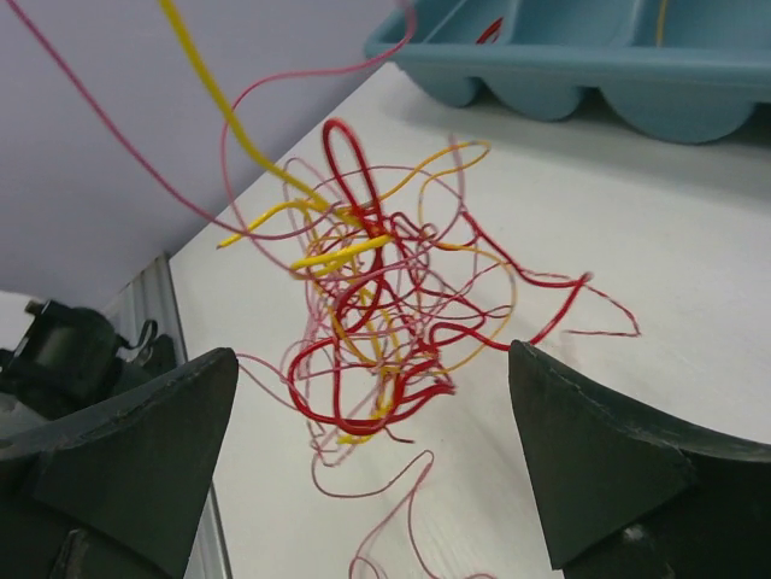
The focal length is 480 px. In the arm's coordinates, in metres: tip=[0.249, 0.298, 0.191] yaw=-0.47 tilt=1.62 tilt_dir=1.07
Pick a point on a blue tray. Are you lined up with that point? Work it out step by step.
Blue tray: pixel (681, 66)
Going straight down, the gripper lands at: (531, 514)
Error right in the picture ~ 0.155 m
Error up in the picture ~ 0.175 m
Picture right, in the arm's axes = (cos(yaw), sin(yaw)) = (cos(-0.47), sin(-0.47)) = (0.892, -0.453)
Picture up, in the arm's axes = (-sin(yaw), cos(yaw)) = (0.453, 0.892)
Move = error right * picture right + error up * picture up = 0.155 * (0.892, -0.453) + 0.175 * (0.453, 0.892) = (0.218, 0.086) m
Goal = tip + move = (0.249, 0.298) + (0.218, 0.086) = (0.467, 0.384) m
Distance to move = sqrt(0.218**2 + 0.086**2) = 0.234 m
Lined up (within 0.02 m)? 0.234 >= 0.02, so no
